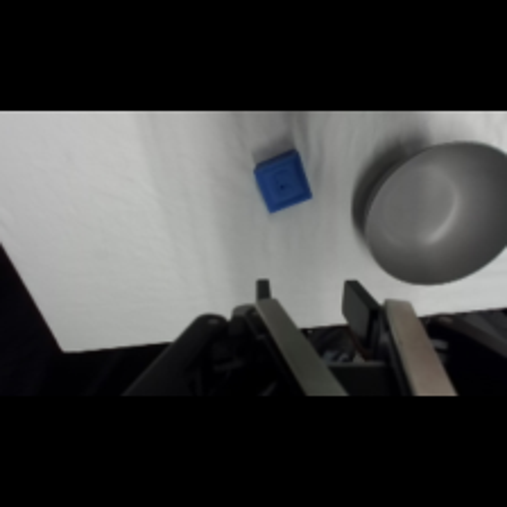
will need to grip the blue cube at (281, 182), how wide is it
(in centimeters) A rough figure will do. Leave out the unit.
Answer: 6
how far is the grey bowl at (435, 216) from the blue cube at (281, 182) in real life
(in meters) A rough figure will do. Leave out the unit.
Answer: 0.23
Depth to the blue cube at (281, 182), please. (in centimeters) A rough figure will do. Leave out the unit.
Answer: 33
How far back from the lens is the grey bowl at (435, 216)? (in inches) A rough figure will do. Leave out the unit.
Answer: 15
